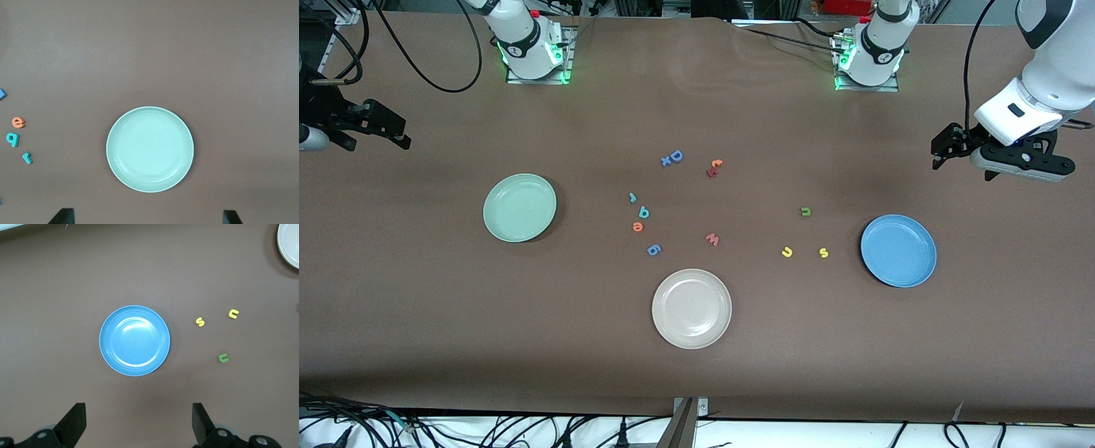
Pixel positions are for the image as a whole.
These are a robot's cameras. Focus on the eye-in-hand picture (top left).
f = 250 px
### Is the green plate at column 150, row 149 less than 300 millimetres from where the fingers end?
No

